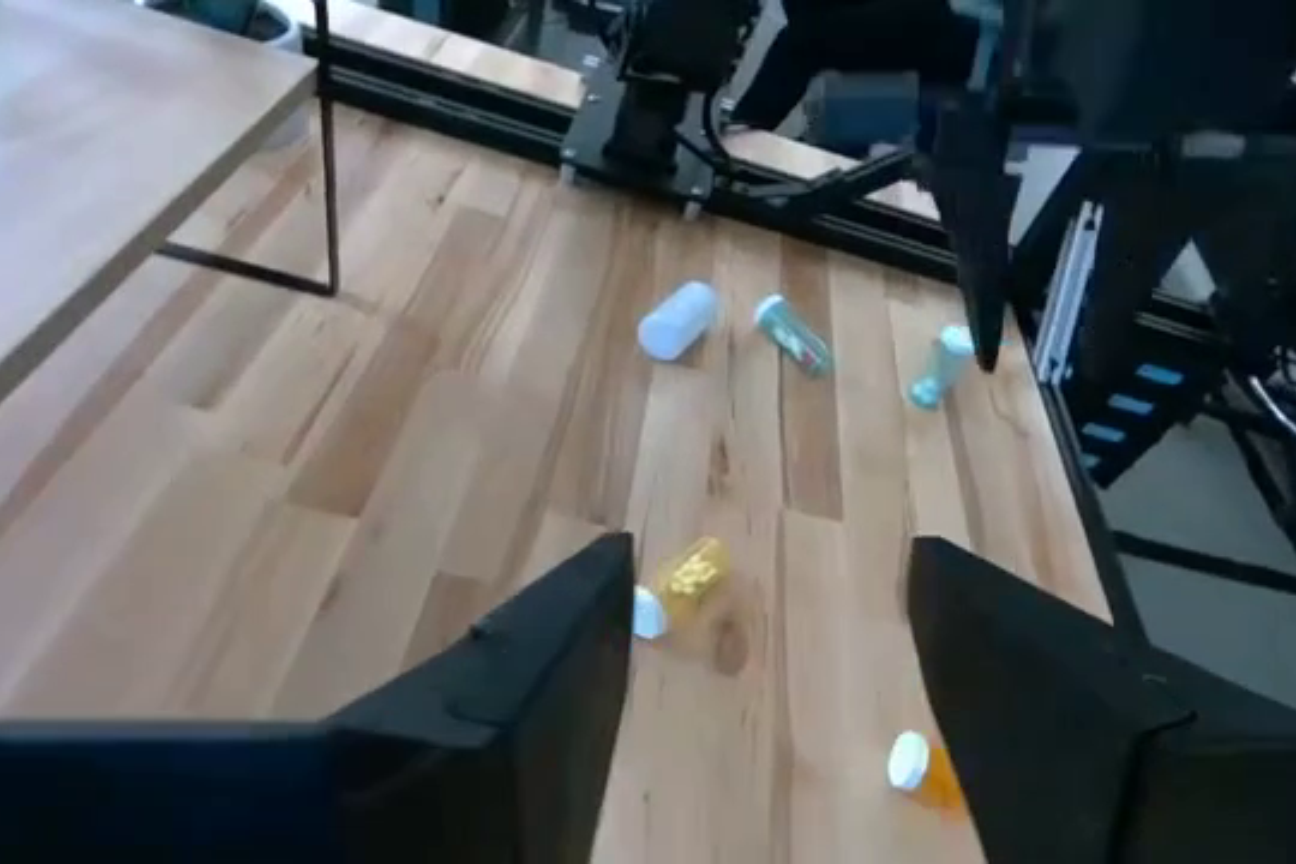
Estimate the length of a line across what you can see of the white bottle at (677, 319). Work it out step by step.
Actual size ≈ 6.7 cm
Edges: (645, 352), (711, 286)
Size in the image = √((711 − 645)² + (352 − 286)²) = 93 px
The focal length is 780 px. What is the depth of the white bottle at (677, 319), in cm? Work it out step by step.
Distance from the camera = focal length × actual size ÷ size in the image = 780 × 6.7 ÷ 93 = 56.2 cm
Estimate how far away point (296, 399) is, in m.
0.423
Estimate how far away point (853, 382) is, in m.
0.570
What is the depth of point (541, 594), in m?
0.084
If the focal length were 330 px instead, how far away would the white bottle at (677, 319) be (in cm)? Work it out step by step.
Distance from the camera = focal length × actual size ÷ size in the image = 330 × 6.7 ÷ 93 = 23.8 cm
